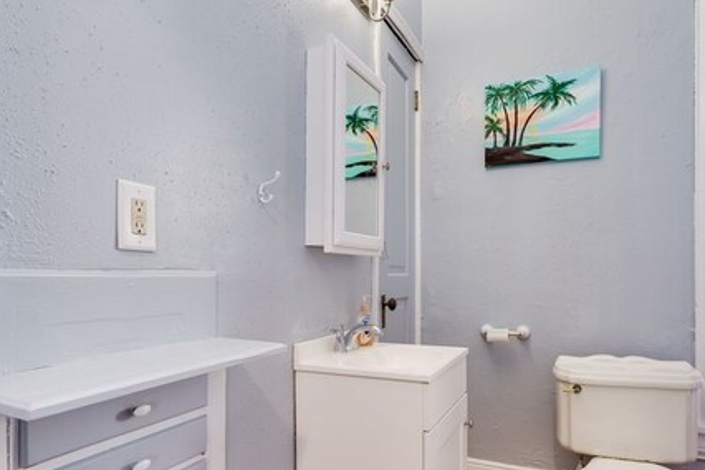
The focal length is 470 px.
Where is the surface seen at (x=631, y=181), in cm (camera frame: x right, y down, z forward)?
(118, -22, 199)

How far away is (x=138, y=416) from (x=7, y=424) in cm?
20

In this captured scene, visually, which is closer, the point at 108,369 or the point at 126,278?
the point at 108,369

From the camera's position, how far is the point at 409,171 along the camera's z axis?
2.34 meters

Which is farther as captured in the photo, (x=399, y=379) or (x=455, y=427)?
(x=455, y=427)

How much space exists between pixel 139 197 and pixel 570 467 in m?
2.04

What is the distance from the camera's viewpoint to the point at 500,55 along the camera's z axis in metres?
2.27

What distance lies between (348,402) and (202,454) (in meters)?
0.42

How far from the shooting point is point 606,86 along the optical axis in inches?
81.5

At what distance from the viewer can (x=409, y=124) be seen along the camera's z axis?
7.71ft

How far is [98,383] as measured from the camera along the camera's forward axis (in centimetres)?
64

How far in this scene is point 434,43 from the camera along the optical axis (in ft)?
7.93

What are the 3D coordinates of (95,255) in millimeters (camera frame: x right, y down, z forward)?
(-448, 39, 834)

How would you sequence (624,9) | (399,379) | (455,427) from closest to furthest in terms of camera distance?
1. (399,379)
2. (455,427)
3. (624,9)

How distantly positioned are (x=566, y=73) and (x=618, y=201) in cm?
61

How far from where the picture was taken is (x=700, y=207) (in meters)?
1.86

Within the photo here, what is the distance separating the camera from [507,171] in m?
2.21

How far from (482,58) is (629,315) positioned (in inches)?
52.9

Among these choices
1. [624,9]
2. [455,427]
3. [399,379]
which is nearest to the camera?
[399,379]

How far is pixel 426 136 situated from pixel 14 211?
1.96 metres

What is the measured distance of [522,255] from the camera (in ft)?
7.08

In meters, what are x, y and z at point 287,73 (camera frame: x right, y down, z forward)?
(-0.18, -0.45, 1.38)

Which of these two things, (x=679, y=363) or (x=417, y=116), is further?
(x=417, y=116)
